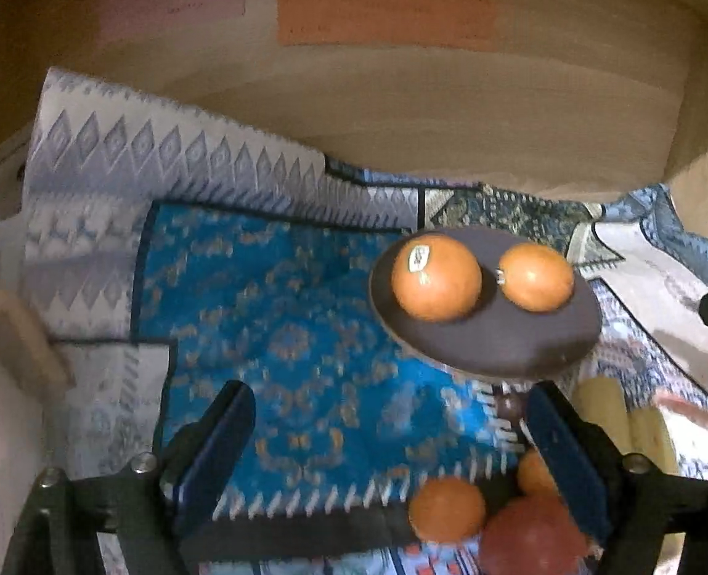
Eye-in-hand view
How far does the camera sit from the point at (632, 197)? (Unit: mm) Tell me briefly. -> The point at (632, 197) is at a depth of 401mm.
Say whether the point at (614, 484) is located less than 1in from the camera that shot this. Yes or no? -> no
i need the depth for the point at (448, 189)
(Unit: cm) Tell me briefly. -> Seen from the camera, the point at (448, 189) lies at a depth of 37.6cm.
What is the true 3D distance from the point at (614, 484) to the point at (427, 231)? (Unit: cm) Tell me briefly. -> The 3D distance between the point at (614, 484) and the point at (427, 231) comes to 31.7cm.
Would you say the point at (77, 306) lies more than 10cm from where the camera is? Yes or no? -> yes
